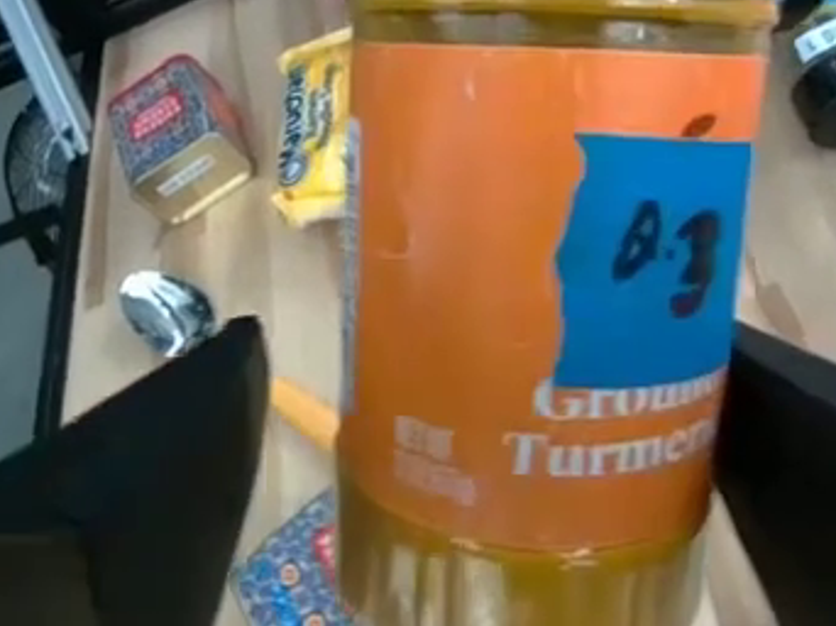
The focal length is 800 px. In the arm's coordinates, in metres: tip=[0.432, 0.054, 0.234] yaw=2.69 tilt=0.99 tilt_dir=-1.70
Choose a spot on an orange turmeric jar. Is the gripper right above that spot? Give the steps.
Orange turmeric jar: pixel (558, 231)
Spot straight below the gripper: (497, 359)
Gap right in the image ≈ 0.019 m
Gap up in the image ≈ -0.004 m
Image right, in the arm's axes = (cos(yaw), sin(yaw)) = (cos(2.69), sin(2.69)) = (-0.900, 0.436)
Image up, in the arm's axes = (-sin(yaw), cos(yaw)) = (-0.436, -0.900)
Move = gap right * image right + gap up * image up = 0.019 * (-0.900, 0.436) + (-0.004) * (-0.436, -0.900) = (-0.015, 0.012) m
New position = tip + move = (0.432, 0.054) + (-0.015, 0.012) = (0.417, 0.066) m
Distance to move = sqrt((-0.015)^2 + 0.012^2) = 0.019 m
Lined up (within 0.02 m)? 0.019 < 0.02, so yes
